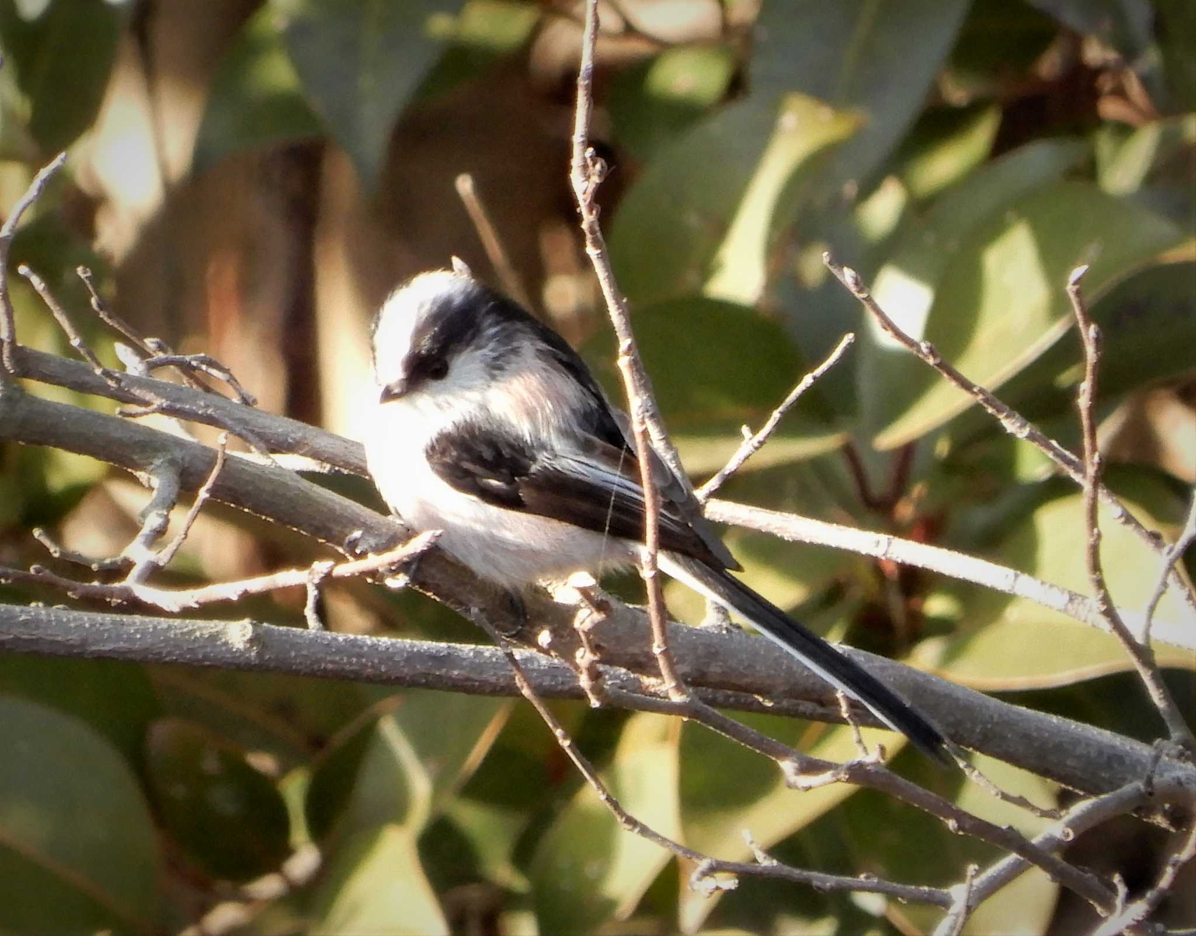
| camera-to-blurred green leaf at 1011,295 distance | 38 cm |
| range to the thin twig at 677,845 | 29 cm |
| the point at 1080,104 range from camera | 47 cm |
